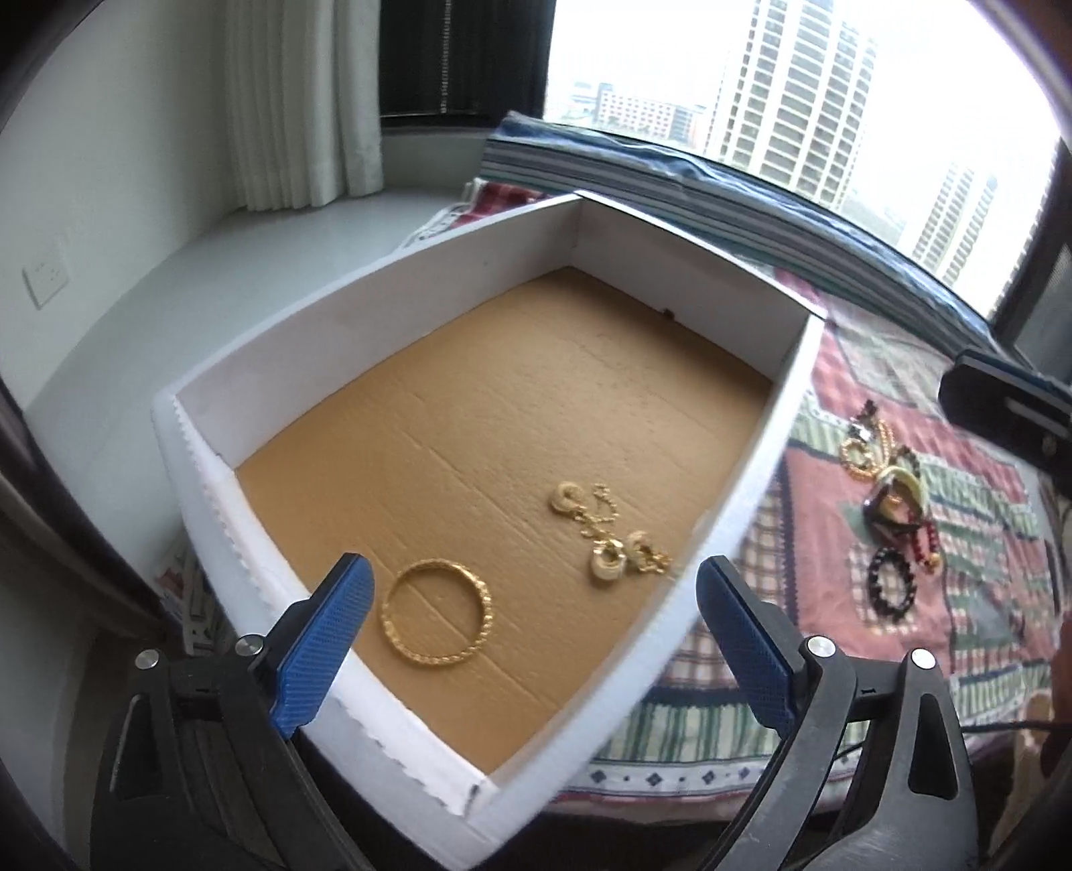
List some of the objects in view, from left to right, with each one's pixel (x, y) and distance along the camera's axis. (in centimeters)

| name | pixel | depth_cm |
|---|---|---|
| white cardboard box | [208, 423] | 23.3 |
| gold chain jewelry | [610, 557] | 26.3 |
| gold chain jewelry | [869, 447] | 36.1 |

